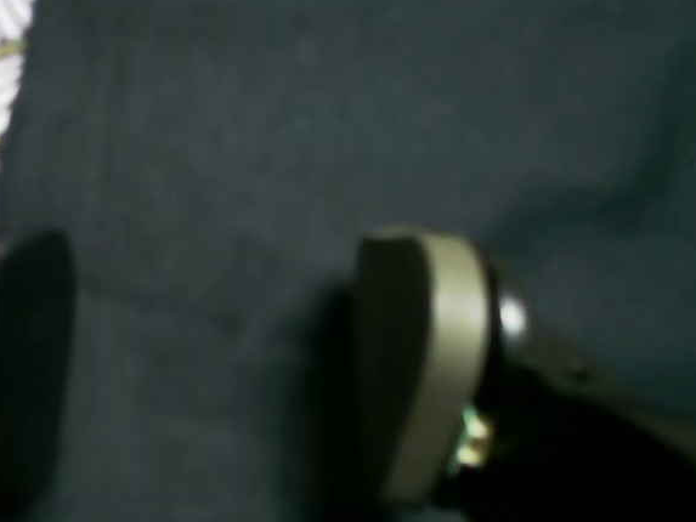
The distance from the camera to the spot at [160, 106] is 0.142 m.
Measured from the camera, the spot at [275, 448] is 0.129 m away.
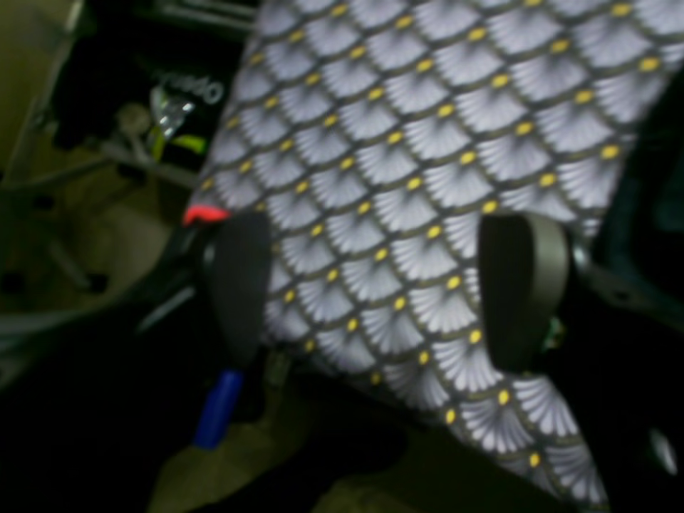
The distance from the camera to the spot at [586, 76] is 0.167 m.
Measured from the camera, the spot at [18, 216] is 1.372 m away.
